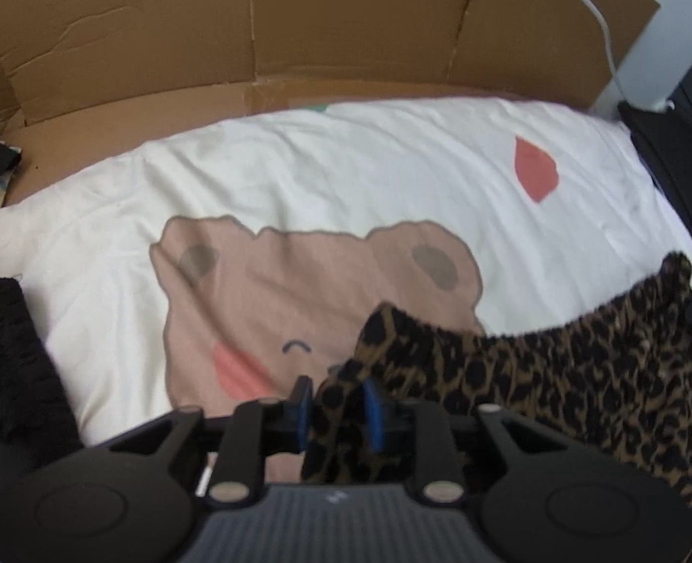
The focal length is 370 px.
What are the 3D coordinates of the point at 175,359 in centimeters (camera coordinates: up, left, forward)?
(-4.1, 9.2, 17.9)

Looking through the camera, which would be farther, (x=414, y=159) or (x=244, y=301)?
(x=414, y=159)

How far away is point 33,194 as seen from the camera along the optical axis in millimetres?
219

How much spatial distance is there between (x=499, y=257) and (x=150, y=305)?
0.226 metres

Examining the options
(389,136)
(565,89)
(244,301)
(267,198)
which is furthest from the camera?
(565,89)

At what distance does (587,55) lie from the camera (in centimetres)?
29.6

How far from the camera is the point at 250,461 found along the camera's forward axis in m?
0.068

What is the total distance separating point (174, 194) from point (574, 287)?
0.295 meters

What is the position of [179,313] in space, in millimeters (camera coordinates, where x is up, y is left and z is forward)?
(-17, 93, 190)

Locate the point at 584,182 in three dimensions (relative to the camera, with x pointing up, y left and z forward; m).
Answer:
(0.099, -0.231, 0.293)

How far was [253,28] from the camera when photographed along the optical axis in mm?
276

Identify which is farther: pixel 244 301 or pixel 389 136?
pixel 389 136

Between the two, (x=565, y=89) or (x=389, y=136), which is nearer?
(x=389, y=136)

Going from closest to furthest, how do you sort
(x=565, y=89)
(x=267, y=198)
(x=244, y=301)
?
(x=244, y=301), (x=267, y=198), (x=565, y=89)

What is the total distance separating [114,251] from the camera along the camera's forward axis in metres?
0.201

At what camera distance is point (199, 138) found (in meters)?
0.255

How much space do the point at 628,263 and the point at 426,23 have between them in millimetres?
292

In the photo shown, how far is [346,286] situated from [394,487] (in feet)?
0.519

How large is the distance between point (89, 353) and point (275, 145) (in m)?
0.191

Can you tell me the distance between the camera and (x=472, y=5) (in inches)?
10.33

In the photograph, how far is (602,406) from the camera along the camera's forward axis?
194 mm

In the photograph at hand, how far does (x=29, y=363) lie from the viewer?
145mm

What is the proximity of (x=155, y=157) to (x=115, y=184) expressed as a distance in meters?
0.037
